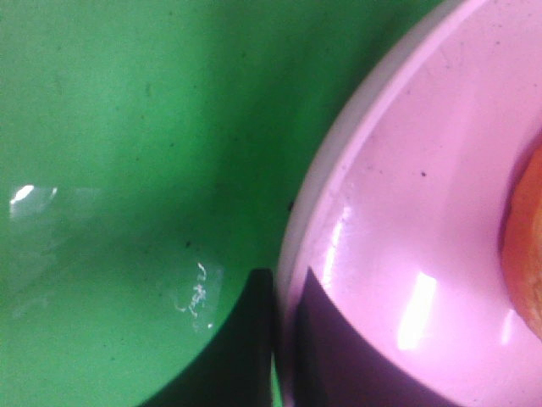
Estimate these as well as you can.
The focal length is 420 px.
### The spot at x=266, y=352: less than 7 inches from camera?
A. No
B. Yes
B

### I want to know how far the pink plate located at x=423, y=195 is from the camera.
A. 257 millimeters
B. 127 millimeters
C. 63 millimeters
B

